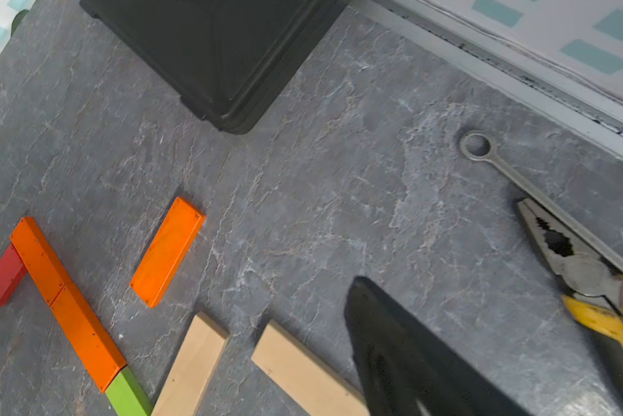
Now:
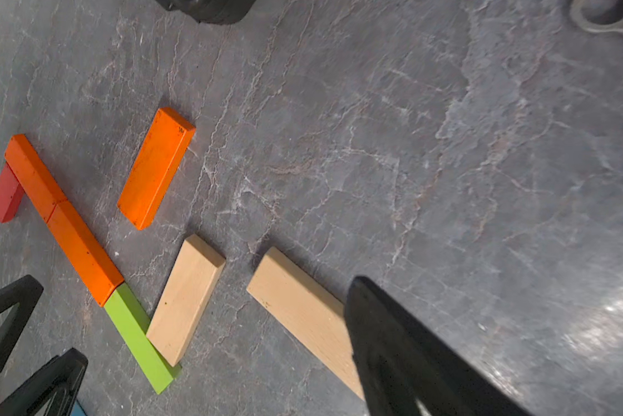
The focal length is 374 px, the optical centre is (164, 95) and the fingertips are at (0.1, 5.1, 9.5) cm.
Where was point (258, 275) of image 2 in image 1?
[260, 346]
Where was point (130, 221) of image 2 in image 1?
[141, 300]
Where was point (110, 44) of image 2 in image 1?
[132, 142]
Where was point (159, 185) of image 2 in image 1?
[173, 265]
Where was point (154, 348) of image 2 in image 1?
out of view
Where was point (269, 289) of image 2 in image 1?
[271, 356]
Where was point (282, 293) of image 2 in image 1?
[282, 359]
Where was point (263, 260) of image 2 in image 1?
[265, 331]
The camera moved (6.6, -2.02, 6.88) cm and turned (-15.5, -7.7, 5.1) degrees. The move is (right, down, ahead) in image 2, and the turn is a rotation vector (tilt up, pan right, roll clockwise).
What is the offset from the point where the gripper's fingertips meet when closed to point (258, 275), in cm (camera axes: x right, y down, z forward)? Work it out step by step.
Same point in image 1: (260, 346)
Lens distortion: small, but non-square pixels can throw off triangulation
Estimated depth ≈ 23.6 cm
Right of the camera ≈ 6.0 cm
Down from the camera ≈ 10.6 cm
Offset = (right, down, depth) - fingertips = (6.0, 10.6, 23.6) - (0.1, 5.1, 9.5) = (5.9, 5.5, 14.1) cm
Is that point where the fingertips would close? no
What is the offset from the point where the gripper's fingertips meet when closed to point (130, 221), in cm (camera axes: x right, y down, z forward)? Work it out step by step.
Same point in image 1: (141, 300)
Lens distortion: small
Without the rotation = (141, 300) rotated by (15.5, 7.7, -5.1) degrees = (204, 182)
Shift in x = 204 - 130 = 74 px
Pixels from centre = 204 - 164 = 40 px
Depth = (focal length × move right - pixels from centre × move ahead) / shift = (374 × 6.6 - 40 × 6.88) / 74 = (2468.4 - 275.2) / 74 = 2193.2 / 74 = 29.6 cm
Right of the camera ≈ -2.7 cm
Down from the camera ≈ 9.3 cm
Offset = (right, down, depth) - fingertips = (-2.7, 9.3, 29.6) - (0.1, 5.1, 9.5) = (-2.8, 4.2, 20.1) cm
Is that point where the fingertips would close? no
